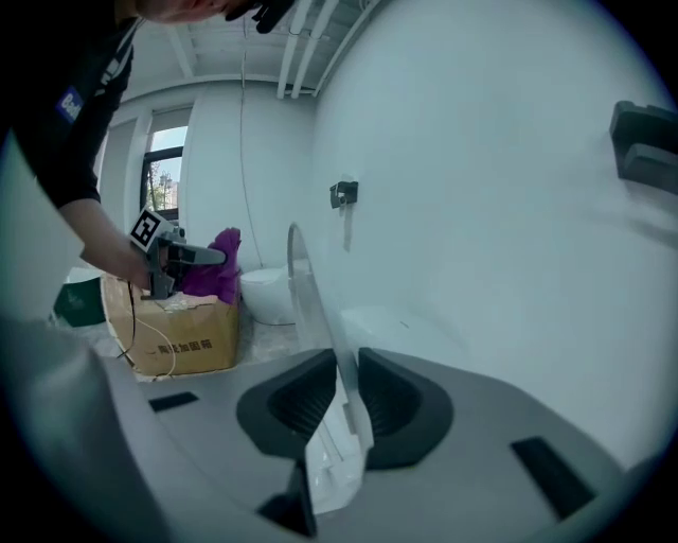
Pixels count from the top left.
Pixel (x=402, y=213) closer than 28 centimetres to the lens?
no
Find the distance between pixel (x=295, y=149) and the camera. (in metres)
1.582 metres
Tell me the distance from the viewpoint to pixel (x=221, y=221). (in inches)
58.5 inches
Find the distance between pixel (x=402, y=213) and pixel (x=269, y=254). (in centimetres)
163.0 centimetres
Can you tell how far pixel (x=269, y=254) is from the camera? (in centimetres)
177.8 centimetres
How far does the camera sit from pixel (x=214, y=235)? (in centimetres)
148.9 centimetres
